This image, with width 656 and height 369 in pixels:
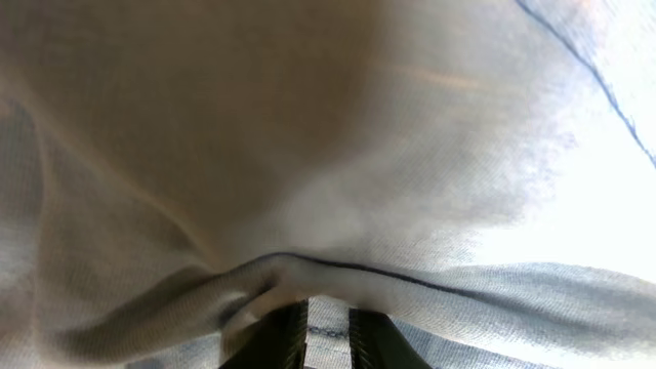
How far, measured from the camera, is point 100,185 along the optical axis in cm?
7.4

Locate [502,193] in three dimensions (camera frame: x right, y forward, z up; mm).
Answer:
(45, 85, -2)

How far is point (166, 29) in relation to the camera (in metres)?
0.06

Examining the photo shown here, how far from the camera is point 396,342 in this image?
63 millimetres

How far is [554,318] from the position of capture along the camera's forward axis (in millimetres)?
104

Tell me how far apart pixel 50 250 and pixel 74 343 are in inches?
0.96

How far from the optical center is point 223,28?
0.06 metres

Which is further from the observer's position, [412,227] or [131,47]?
[412,227]

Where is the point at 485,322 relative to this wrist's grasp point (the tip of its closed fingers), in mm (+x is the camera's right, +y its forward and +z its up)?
(47, 2, -7)

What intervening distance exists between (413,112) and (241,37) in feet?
0.14

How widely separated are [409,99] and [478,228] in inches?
1.51

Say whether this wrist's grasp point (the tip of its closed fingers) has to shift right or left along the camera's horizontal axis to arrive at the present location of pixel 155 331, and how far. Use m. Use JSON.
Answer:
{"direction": "left", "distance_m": 0.042}

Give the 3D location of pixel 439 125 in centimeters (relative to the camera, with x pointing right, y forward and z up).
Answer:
(2.7, 8.0, 1.4)

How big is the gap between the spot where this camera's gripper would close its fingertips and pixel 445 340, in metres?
0.04

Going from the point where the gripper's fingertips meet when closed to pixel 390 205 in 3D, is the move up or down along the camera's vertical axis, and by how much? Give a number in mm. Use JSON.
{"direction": "up", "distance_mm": 29}

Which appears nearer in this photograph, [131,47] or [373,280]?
[131,47]

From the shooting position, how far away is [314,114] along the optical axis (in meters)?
0.07

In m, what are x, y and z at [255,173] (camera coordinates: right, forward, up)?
(-0.017, 0.078, 0.003)

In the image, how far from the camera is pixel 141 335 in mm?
82

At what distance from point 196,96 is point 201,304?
5.0cm

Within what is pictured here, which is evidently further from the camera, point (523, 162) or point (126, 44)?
point (523, 162)

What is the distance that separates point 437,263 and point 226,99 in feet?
0.22

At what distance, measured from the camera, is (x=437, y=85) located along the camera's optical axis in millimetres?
78

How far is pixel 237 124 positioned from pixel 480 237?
68mm

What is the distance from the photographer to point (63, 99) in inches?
2.57
